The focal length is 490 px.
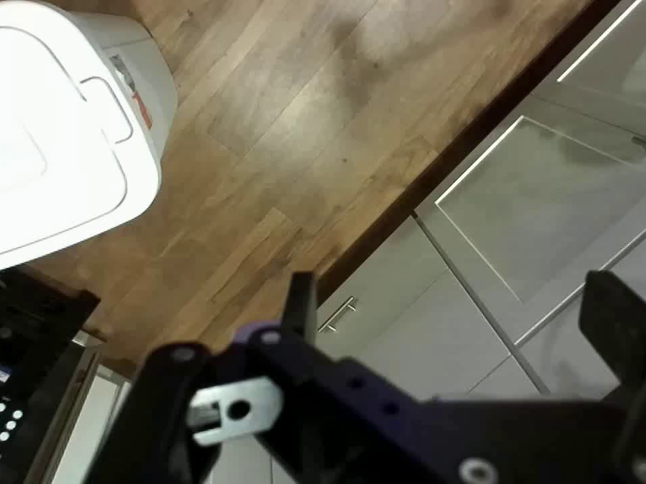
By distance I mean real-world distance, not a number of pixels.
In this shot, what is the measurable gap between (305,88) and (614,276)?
1.204 m

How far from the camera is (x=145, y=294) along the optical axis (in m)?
1.465

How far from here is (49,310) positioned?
134.1cm

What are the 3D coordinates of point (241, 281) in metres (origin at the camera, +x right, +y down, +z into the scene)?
(-0.239, 0.117, 1.488)

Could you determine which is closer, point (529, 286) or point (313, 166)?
point (529, 286)

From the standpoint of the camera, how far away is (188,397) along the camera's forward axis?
3.82 inches

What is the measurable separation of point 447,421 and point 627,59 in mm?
1183

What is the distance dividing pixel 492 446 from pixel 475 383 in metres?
0.834

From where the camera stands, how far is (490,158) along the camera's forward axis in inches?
46.82

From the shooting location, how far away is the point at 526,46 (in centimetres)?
129.2

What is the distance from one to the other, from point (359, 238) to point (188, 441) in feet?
4.554

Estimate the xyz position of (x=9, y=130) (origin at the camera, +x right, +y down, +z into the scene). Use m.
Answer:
(-0.405, -0.145, 0.673)

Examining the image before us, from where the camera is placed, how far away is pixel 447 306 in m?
1.013

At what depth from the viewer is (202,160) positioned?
1314 millimetres

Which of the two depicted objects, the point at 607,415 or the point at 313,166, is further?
the point at 313,166

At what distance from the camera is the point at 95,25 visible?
0.798m

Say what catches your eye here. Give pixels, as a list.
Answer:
- bin (145,81)
